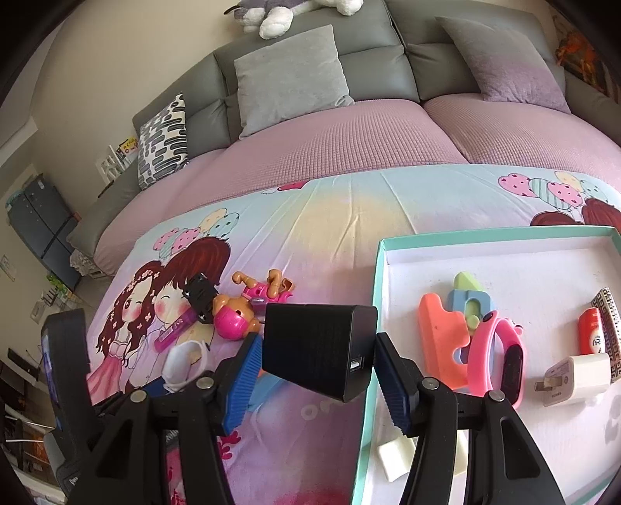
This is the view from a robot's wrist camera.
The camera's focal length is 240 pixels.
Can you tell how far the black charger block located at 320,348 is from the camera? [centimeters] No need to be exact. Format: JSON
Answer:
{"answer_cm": 9}
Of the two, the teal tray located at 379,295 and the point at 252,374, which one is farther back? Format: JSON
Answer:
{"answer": "teal tray located at 379,295"}
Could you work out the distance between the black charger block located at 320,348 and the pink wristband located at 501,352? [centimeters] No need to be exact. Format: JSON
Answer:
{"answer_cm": 13}
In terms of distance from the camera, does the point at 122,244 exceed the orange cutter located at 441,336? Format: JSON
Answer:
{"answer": true}
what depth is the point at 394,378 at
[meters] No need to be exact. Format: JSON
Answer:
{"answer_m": 0.08}
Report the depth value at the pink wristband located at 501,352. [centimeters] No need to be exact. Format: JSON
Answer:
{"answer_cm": 12}
